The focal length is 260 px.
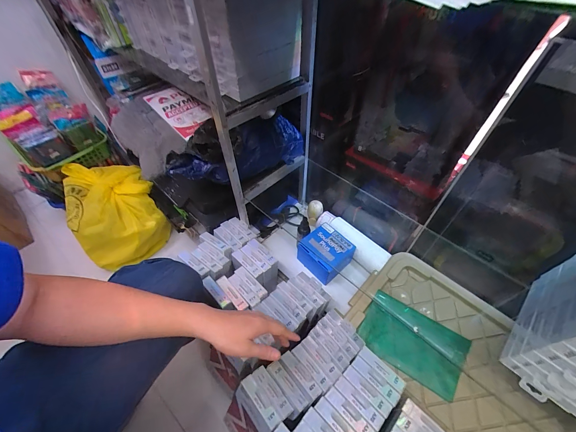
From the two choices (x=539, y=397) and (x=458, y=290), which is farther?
(x=458, y=290)

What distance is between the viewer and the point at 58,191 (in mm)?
937

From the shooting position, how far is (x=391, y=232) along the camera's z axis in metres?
0.772

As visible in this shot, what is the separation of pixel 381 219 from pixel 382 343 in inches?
13.69

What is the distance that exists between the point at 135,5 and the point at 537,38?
2.593 ft

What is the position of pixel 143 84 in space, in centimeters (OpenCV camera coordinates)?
(-56.9, -52.1, 101.0)

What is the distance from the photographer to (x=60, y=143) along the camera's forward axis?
0.834 metres

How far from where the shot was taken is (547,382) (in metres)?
0.374

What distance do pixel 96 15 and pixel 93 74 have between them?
357 millimetres

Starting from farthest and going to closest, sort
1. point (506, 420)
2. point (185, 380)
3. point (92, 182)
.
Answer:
point (92, 182)
point (185, 380)
point (506, 420)

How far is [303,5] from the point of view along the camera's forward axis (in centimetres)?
50.7

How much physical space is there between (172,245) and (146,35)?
65.6 cm

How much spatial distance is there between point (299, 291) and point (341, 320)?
0.120 metres

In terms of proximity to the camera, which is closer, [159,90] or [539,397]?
[539,397]

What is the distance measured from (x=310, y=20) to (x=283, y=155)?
0.320m

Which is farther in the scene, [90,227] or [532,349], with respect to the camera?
[90,227]

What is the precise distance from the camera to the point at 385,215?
771 mm

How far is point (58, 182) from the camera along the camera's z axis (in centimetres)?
92.1

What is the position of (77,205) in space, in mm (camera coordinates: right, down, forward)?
(-655, -32, 797)

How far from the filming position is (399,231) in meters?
0.746

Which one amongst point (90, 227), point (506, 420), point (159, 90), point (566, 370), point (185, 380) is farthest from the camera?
point (159, 90)

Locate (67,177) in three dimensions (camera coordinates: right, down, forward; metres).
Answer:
(-0.752, -0.132, 0.873)

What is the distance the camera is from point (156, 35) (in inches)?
24.23
